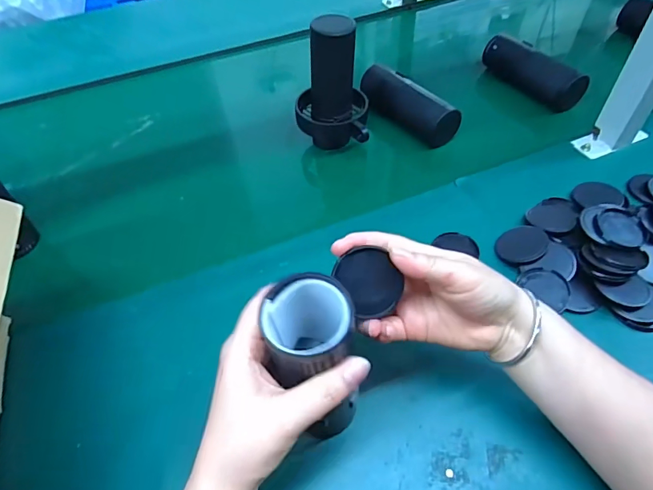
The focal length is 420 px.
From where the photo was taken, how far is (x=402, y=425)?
353mm

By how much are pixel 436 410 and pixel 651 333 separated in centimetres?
22.2

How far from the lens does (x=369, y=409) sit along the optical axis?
361 mm

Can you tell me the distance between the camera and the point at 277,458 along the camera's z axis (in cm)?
23.6

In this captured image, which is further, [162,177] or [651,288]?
[162,177]

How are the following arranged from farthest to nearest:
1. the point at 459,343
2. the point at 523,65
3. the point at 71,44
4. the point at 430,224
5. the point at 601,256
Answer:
the point at 71,44 → the point at 523,65 → the point at 430,224 → the point at 601,256 → the point at 459,343

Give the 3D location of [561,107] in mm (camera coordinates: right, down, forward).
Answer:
(349, -205, 623)

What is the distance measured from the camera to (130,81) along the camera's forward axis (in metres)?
0.762

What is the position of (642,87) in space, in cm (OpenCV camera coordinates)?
(36.6, -18.2, 48.5)

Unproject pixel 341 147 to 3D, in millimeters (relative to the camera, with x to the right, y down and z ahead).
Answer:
(21, -140, 603)

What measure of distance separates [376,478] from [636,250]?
0.343 meters

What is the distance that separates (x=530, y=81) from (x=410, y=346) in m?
0.499

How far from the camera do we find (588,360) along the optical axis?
0.961ft

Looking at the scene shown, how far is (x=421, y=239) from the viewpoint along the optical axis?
1.588 ft

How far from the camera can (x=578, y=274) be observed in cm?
41.3

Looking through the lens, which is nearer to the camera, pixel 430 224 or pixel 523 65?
pixel 430 224

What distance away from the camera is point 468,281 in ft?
0.937

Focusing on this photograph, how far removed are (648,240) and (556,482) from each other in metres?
0.270

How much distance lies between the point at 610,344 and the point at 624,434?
134 mm

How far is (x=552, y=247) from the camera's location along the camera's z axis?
0.434 m

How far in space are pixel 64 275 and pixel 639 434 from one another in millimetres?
594

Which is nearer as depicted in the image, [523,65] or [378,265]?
[378,265]

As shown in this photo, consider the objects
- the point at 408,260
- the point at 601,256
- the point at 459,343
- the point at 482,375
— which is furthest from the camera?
the point at 601,256
